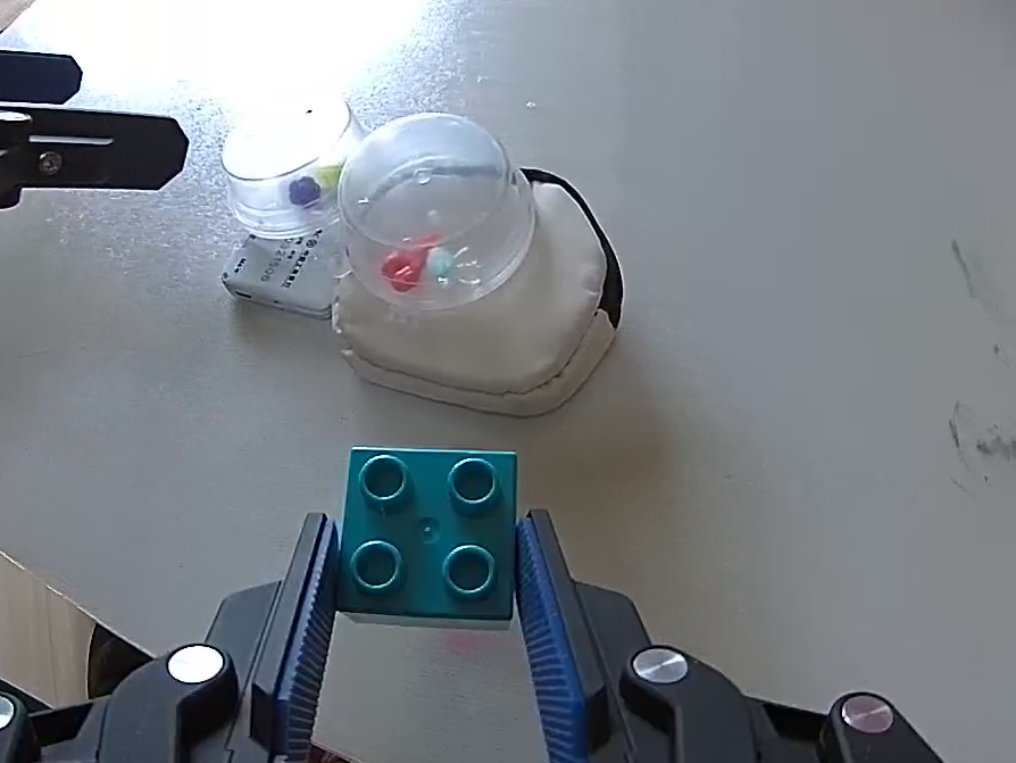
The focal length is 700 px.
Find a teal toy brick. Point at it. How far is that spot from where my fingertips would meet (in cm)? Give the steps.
Where the fingertips would meet: at (427, 556), depth ≈ 12.9 cm
Teal toy brick: at (431, 521), depth ≈ 12.1 cm
Ahead = object depth - fingertip depth = 12.1 - 12.9 = -0.8 cm
Right of the fingertips ≈ 0.0 cm
Down from the fingertips ≈ -0.9 cm
Distance = √(ahead² + right² + down²) = √((-0.8)² + 0.0² + (-0.9)²) = 1.2 cm
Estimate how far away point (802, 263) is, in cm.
20.7
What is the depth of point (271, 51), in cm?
32.5
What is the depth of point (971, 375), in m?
0.174
